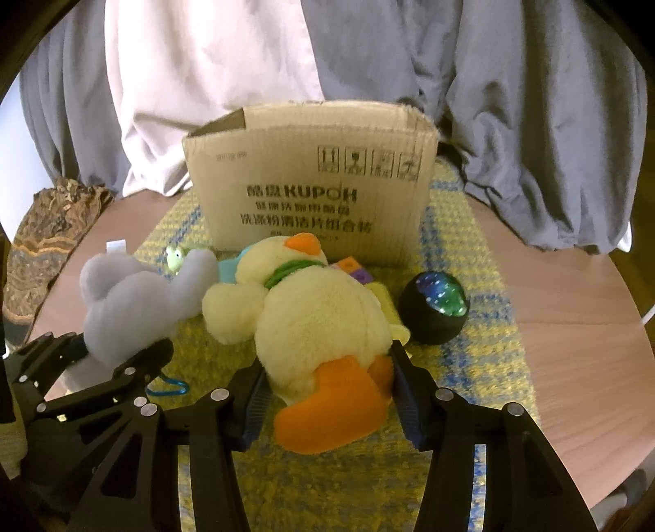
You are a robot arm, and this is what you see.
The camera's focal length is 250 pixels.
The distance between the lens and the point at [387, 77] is 11.9 in.
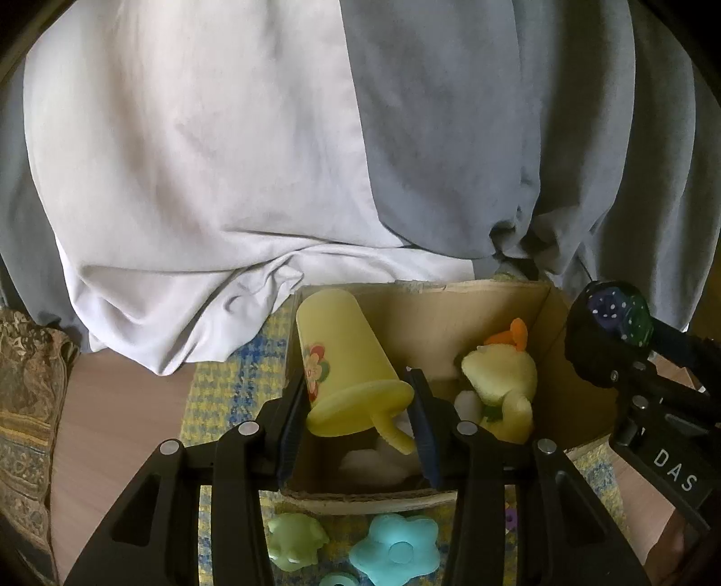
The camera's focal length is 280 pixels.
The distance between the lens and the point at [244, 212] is 11.0 in.
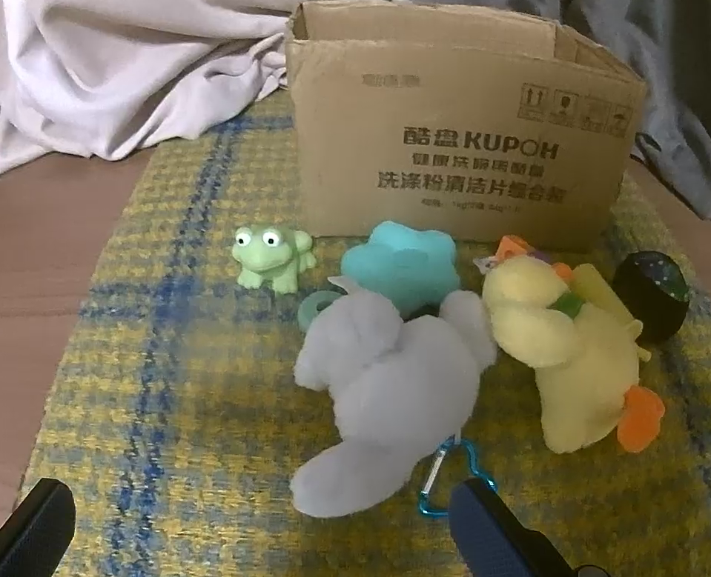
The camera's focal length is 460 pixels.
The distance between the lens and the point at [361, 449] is 7.5 in.
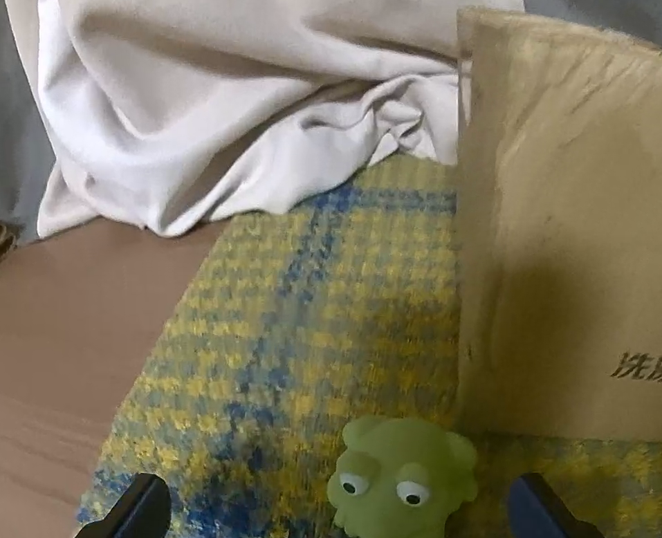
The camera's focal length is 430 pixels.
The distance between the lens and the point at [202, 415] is 7.4 in.
